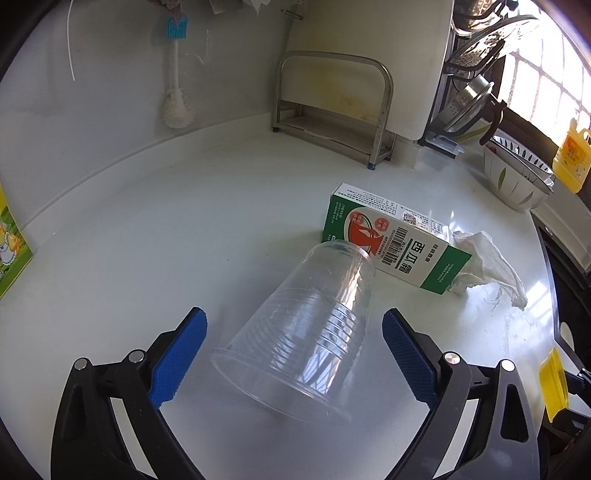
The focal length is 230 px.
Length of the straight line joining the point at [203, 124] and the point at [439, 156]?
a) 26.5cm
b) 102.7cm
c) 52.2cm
c
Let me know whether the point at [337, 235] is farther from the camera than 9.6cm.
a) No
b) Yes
b
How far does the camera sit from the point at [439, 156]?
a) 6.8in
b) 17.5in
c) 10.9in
b
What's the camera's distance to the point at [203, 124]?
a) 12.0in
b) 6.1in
a
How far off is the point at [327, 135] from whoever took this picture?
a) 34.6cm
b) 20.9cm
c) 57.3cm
a
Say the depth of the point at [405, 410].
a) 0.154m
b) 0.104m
b
